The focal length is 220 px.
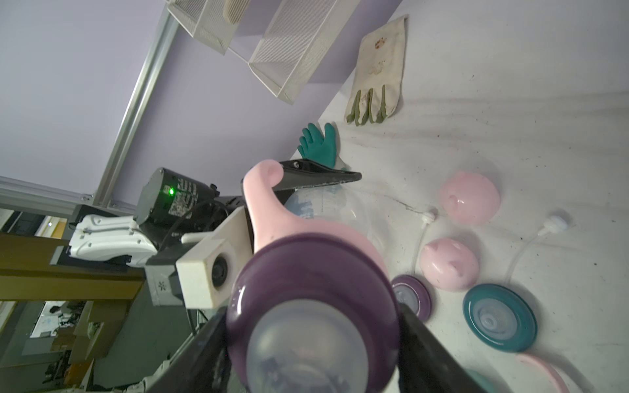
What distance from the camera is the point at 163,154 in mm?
598

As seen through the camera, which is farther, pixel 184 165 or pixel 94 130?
pixel 184 165

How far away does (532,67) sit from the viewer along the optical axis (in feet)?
1.030

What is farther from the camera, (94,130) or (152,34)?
(94,130)

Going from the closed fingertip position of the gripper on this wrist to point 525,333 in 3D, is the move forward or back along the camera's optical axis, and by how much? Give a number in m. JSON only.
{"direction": "forward", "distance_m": 0.141}

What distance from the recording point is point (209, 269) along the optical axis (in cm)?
13.0

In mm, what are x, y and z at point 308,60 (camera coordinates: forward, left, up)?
(446, 4, 248)

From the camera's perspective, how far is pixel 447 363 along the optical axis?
6.3cm

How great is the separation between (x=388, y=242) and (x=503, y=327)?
0.578 ft

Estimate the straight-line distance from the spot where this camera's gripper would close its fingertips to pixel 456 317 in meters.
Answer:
0.304

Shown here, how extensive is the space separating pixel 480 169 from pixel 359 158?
226mm

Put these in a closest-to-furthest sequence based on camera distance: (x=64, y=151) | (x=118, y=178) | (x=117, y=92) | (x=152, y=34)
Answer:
(x=152, y=34) < (x=117, y=92) < (x=64, y=151) < (x=118, y=178)

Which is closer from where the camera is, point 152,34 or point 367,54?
point 152,34

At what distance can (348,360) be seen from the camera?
0.069 metres

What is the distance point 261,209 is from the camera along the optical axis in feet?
0.350

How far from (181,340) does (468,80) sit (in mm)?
3548

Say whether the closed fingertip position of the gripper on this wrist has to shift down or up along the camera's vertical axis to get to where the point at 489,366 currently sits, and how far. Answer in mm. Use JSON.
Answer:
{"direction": "down", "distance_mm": 145}

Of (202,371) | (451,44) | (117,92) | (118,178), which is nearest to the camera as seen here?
(202,371)

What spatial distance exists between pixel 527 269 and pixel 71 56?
819mm

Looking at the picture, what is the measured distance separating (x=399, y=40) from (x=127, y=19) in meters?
0.558

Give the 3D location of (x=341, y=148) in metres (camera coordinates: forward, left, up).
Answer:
(0.550, -0.077, 0.100)

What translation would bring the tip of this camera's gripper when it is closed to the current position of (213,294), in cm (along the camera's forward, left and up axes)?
(3.6, 5.8, -0.6)

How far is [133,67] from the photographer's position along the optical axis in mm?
472

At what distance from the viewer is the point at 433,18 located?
45.8 centimetres

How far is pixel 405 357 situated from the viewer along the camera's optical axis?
8.1 cm

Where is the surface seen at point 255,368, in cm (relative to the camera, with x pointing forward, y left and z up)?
(7.2, 1.8, -5.4)

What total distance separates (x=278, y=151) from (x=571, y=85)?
2.022 feet
